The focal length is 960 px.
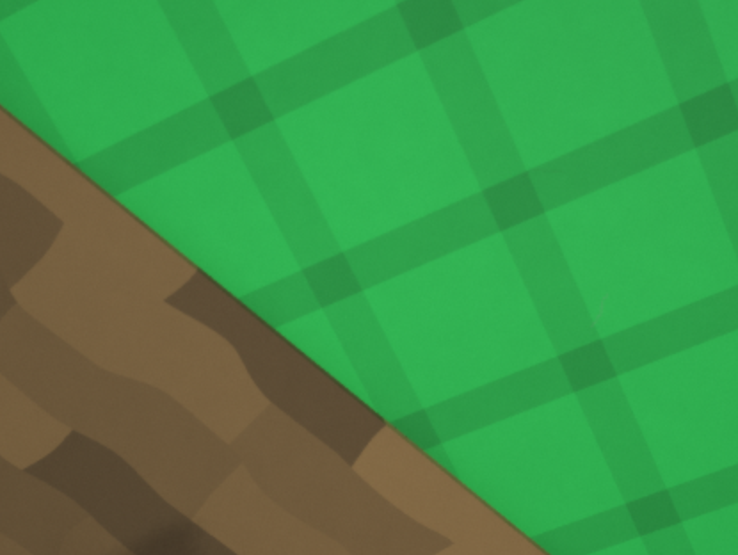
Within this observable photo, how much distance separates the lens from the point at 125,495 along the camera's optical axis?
0.219m

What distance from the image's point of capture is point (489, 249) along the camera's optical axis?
0.648ft

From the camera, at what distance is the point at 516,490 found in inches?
8.64

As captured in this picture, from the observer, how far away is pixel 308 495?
218 mm

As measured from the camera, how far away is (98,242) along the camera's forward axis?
0.642ft

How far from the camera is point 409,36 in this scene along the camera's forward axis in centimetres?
18.1

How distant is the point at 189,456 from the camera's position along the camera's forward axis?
0.705 feet

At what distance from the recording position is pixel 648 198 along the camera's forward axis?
193mm

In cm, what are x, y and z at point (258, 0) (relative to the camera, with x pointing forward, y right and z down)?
(17.9, -2.1, -5.2)

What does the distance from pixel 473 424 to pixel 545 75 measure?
77 millimetres

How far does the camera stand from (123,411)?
0.692ft

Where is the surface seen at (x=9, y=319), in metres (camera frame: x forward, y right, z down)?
(0.203, -0.077, 0.009)

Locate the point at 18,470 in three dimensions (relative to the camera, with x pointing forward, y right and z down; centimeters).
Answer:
(21.7, -8.0, 4.4)
